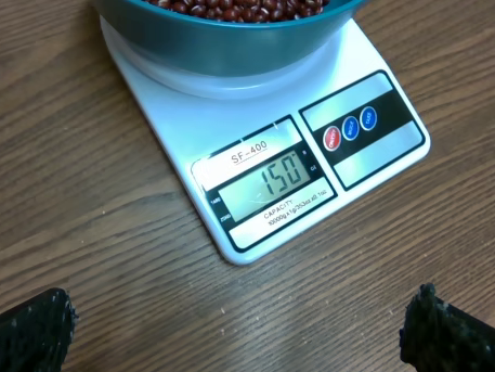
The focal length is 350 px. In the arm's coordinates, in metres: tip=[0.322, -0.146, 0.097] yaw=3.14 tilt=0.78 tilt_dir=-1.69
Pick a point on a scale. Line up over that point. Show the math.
Scale: pixel (181, 130)
Spot straight below the gripper: (221, 305)
Offset right in the picture ≈ -0.026 m
Offset up in the picture ≈ 0.093 m
Picture right, in the arm's axes = (cos(yaw), sin(yaw)) = (cos(3.14), sin(3.14)) = (-1.000, 0.002)
Picture up, in the arm's axes = (-sin(yaw), cos(yaw)) = (-0.002, -1.000)
Move = offset right × picture right + offset up × picture up = -0.026 × (-1.000, 0.002) + 0.093 × (-0.002, -1.000) = (0.026, -0.093) m
Target = tip + move = (0.322, -0.146) + (0.026, -0.093) = (0.348, -0.239) m
Distance to move = √(0.026² + (-0.093)²) = 0.097 m
Lined up before the move (within 0.02 m)? 0.097 ≥ 0.02, so no
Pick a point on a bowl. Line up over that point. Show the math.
Bowl: pixel (221, 43)
Spot straight below the gripper: (221, 305)
Offset right in the picture ≈ -0.007 m
Offset up in the picture ≈ 0.098 m
Picture right, in the arm's axes = (cos(yaw), sin(yaw)) = (cos(3.14), sin(3.14)) = (-1.000, 0.002)
Picture up, in the arm's axes = (-sin(yaw), cos(yaw)) = (-0.002, -1.000)
Move = offset right × picture right + offset up × picture up = -0.007 × (-1.000, 0.002) + 0.098 × (-0.002, -1.000) = (0.007, -0.098) m
Target = tip + move = (0.322, -0.146) + (0.007, -0.098) = (0.329, -0.244) m
Distance to move = √(0.007² + (-0.098)²) = 0.098 m
Lined up before the move (within 0.02 m)? 0.098 ≥ 0.02, so no
